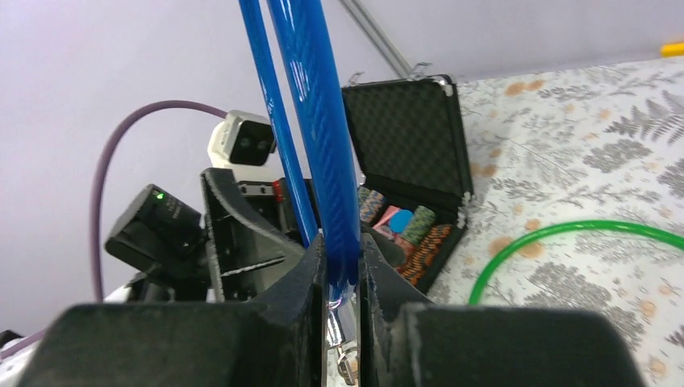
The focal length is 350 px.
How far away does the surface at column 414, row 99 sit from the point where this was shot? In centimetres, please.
About 54.8 cm
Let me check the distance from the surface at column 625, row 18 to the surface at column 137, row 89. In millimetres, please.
About 808 mm
